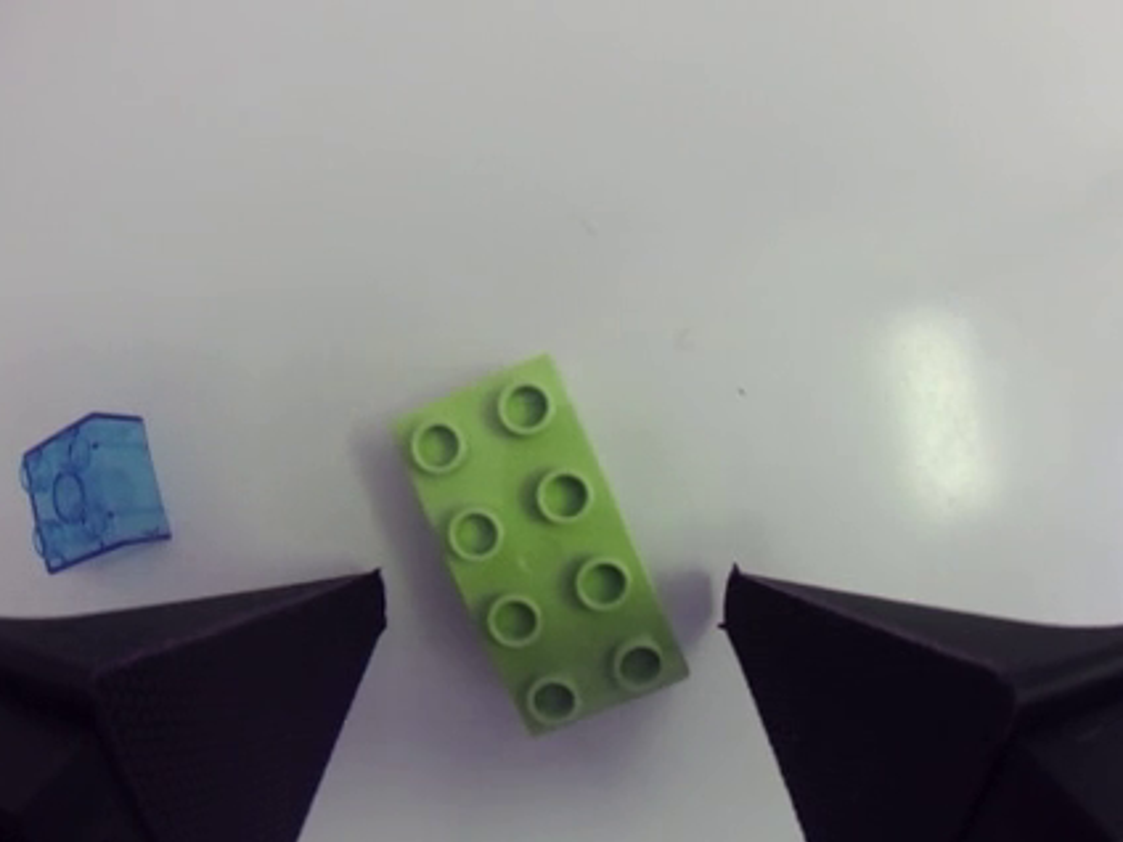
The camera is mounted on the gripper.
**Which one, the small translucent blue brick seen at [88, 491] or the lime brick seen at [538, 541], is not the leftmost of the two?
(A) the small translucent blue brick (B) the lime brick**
(B) the lime brick

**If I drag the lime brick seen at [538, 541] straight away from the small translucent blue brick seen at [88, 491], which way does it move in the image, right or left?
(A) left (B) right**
(B) right

